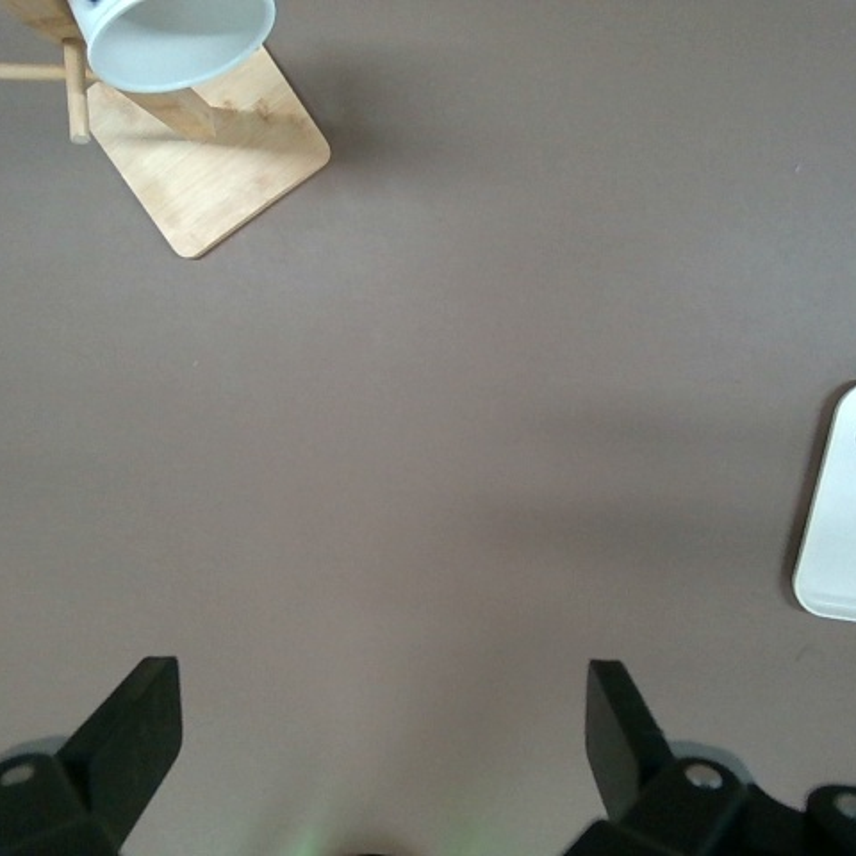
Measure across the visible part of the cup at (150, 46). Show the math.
Actual span ~ 7.7 cm
Endpoints: (88, 46), (259, 46)
Apparent span = 259 - 88 = 171 px
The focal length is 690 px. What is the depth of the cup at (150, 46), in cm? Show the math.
Depth = focal length * actual span / apparent span = 690 * 7.7 / 171 = 31.1 cm
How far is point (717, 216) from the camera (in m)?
0.585
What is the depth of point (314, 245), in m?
0.599
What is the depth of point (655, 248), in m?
0.591
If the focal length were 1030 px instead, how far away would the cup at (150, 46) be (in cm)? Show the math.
Depth = focal length * actual span / apparent span = 1030 * 7.7 / 171 = 46.4 cm
